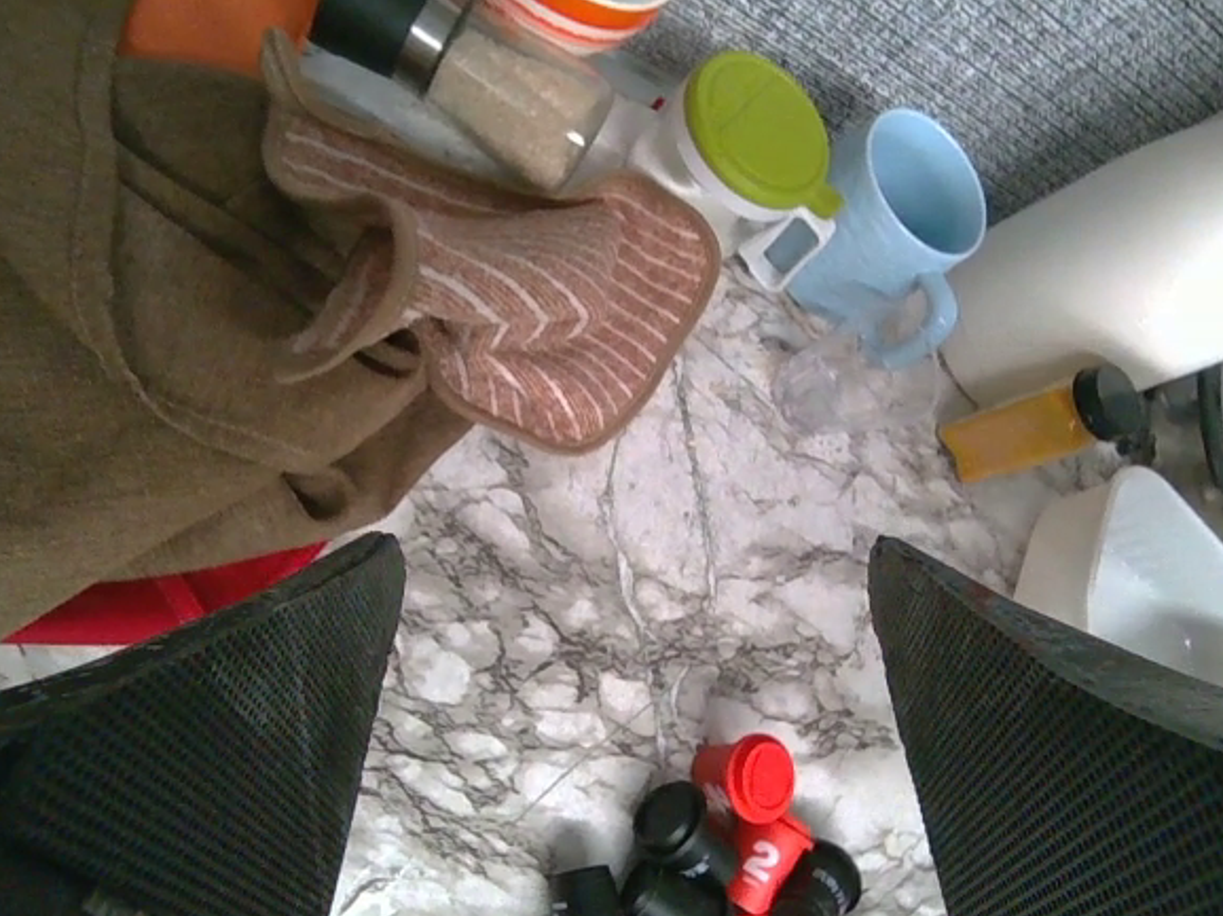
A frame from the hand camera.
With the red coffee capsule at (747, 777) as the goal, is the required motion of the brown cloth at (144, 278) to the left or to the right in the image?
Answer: right
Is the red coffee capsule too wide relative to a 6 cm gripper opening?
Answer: no
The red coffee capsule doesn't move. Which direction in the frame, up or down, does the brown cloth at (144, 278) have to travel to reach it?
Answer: down
